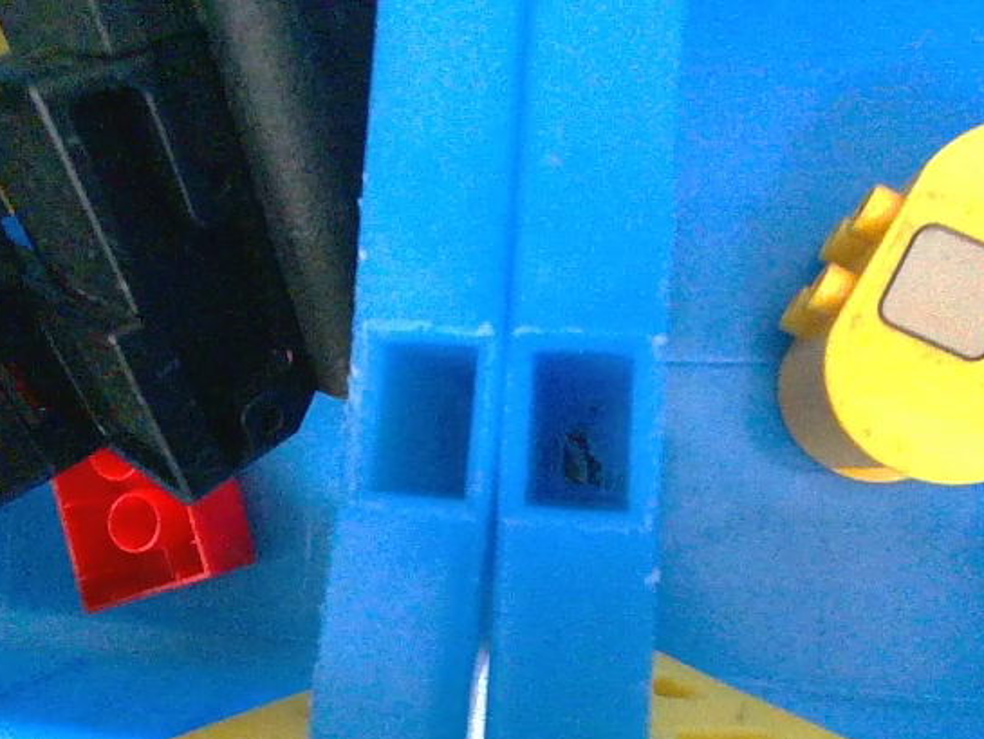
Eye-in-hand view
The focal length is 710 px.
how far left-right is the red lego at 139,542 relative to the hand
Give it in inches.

2.9 in to the left

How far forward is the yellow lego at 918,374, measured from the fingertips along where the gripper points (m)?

0.039 m

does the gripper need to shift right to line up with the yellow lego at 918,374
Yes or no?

Yes

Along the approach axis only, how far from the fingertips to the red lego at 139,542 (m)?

0.055 m

